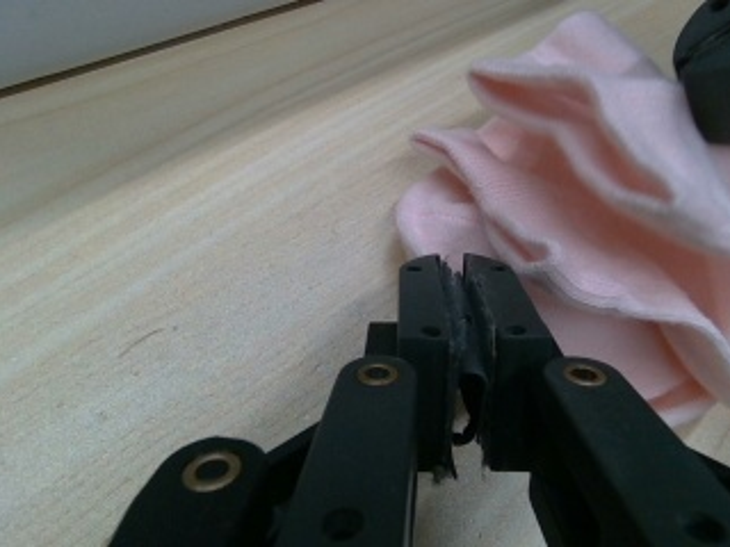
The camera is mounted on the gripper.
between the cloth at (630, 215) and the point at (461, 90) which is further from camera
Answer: The point at (461, 90) is more distant.
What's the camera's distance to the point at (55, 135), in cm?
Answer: Roughly 13.2 cm.
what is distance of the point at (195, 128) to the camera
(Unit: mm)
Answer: The camera is 138 mm from the point at (195, 128).
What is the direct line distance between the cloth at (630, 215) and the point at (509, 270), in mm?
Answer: About 23 mm apart.
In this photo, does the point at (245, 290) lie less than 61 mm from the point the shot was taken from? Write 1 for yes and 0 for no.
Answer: 0
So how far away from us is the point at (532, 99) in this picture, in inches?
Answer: It's roughly 3.7 in from the lens.
